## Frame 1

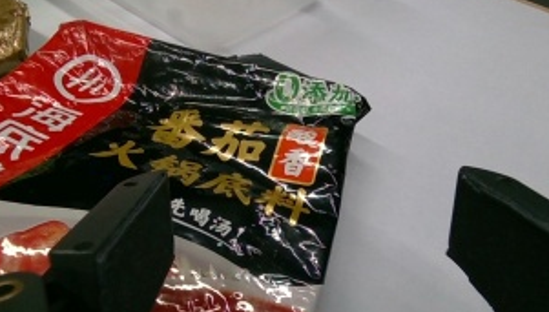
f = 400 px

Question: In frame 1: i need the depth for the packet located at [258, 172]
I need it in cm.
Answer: 14.6 cm

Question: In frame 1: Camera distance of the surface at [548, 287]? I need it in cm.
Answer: 6.7 cm

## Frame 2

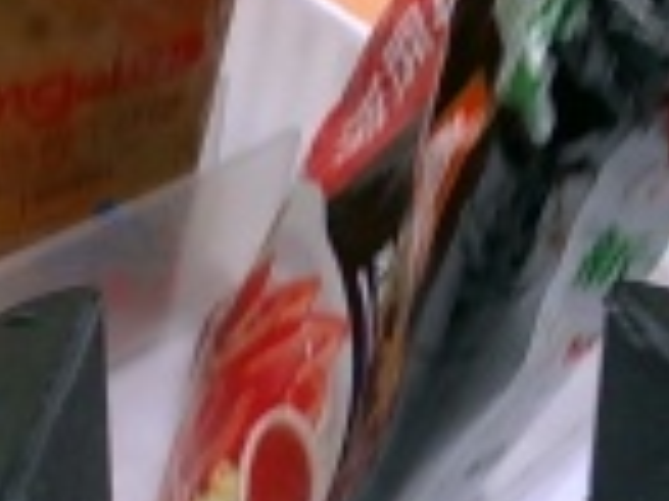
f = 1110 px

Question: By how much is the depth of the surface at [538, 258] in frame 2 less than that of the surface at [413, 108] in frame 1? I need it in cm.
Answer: 12.4 cm

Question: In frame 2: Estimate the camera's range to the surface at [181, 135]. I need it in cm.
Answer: 26.0 cm

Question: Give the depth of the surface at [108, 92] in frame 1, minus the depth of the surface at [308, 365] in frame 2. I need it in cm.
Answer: -2.8 cm

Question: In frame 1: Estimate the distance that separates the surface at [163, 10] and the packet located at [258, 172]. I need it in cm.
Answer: 14.4 cm

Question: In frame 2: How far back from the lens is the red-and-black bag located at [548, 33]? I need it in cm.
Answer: 10.9 cm

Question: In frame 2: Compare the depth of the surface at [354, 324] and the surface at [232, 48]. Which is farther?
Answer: The surface at [232, 48]

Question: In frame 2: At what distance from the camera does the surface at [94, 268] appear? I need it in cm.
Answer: 25.9 cm

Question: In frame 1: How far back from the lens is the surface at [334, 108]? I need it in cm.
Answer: 16.9 cm

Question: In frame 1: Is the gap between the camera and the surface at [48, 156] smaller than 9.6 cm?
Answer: No

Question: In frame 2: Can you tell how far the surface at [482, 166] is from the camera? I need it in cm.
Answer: 11.5 cm

